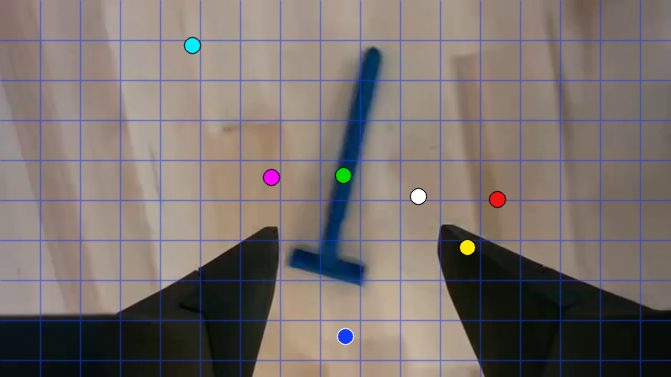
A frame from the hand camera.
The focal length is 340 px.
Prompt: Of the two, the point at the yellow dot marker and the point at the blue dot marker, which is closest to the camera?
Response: The point at the yellow dot marker sits closer.

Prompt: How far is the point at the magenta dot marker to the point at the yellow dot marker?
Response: Around 11.9cm.

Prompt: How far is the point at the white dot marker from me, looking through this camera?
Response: 17.2cm, roughly.

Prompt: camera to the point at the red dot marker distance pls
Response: Approximately 16.6cm.

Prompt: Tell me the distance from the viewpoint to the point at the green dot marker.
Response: Looks like 17.4cm.

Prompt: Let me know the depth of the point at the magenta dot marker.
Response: Looks like 18.3cm.

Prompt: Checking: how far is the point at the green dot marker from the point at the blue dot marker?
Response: The distance is about 8.8cm.

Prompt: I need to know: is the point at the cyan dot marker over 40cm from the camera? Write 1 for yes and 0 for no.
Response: 0

